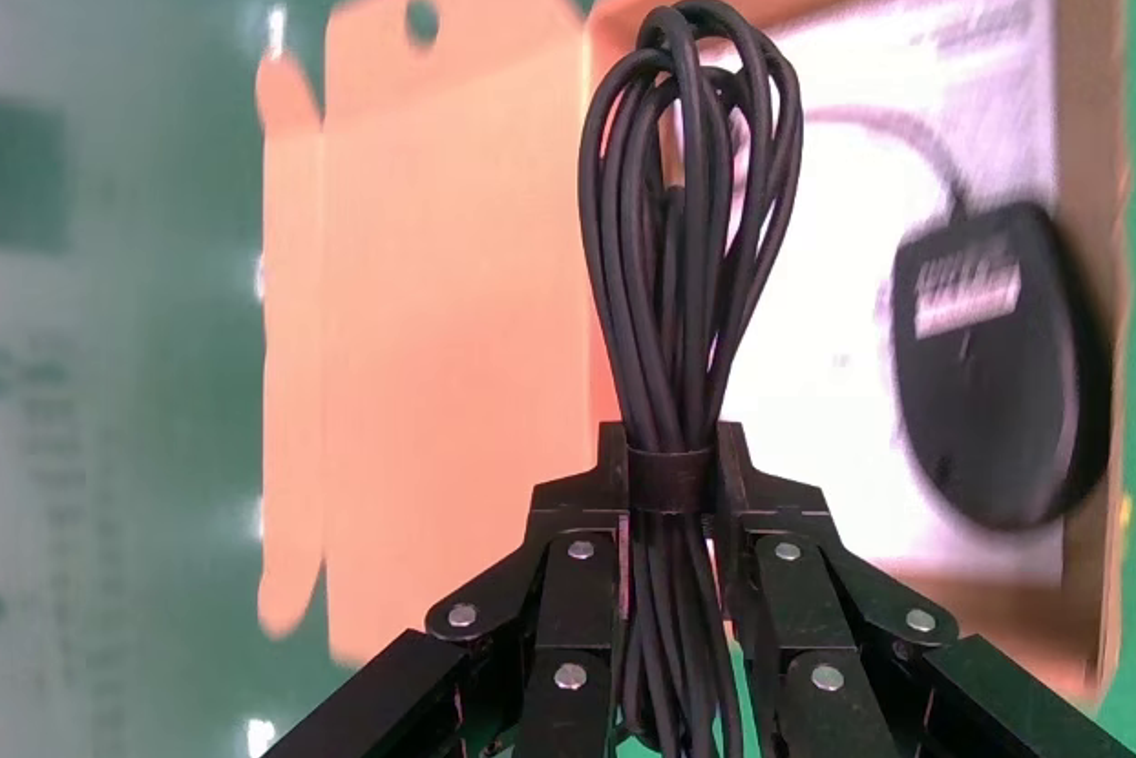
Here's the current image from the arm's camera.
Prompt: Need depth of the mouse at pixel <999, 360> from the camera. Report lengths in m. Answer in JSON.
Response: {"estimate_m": 0.242}

